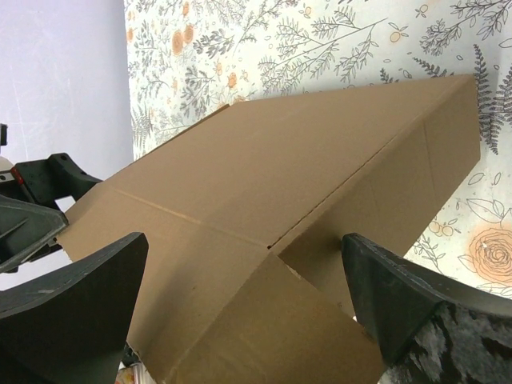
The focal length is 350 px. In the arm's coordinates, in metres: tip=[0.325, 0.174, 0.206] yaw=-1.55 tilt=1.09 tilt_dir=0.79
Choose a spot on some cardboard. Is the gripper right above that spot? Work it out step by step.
Cardboard: pixel (300, 170)
Going straight down, the gripper lands at: (243, 238)
Error right in the image ≈ -0.014 m, after correcting for the viewing angle (in raw pixels, the point is right of the landing spot)
Error up in the image ≈ 0.025 m
Image right, in the arm's axes = (cos(yaw), sin(yaw)) = (cos(-1.55), sin(-1.55)) = (0.021, -1.000)
Image up, in the arm's axes = (-sin(yaw), cos(yaw)) = (1.000, 0.021)
Move = error right × image right + error up × image up = -0.014 × (0.021, -1.000) + 0.025 × (1.000, 0.021) = (0.025, 0.015) m
New position = tip + move = (0.325, 0.174) + (0.025, 0.015) = (0.350, 0.189) m
Length of the move = √(0.025² + 0.015²) = 0.029 m
Lined up (within 0.02 m)? 0.029 ≥ 0.02, so no
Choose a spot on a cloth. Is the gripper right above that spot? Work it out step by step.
Cloth: pixel (220, 52)
Going straight down, the gripper lands at: (243, 238)
Error right in the image ≈ -0.318 m
Error up in the image ≈ 0.157 m
Image right, in the arm's axes = (cos(yaw), sin(yaw)) = (cos(-1.55), sin(-1.55)) = (0.021, -1.000)
Image up, in the arm's axes = (-sin(yaw), cos(yaw)) = (1.000, 0.021)
Move = error right × image right + error up × image up = -0.318 × (0.021, -1.000) + 0.157 × (1.000, 0.021) = (0.150, 0.321) m
New position = tip + move = (0.325, 0.174) + (0.150, 0.321) = (0.475, 0.495) m
Length of the move = √(0.150² + 0.321²) = 0.354 m
Lined up (within 0.02 m)? 0.354 ≥ 0.02, so no
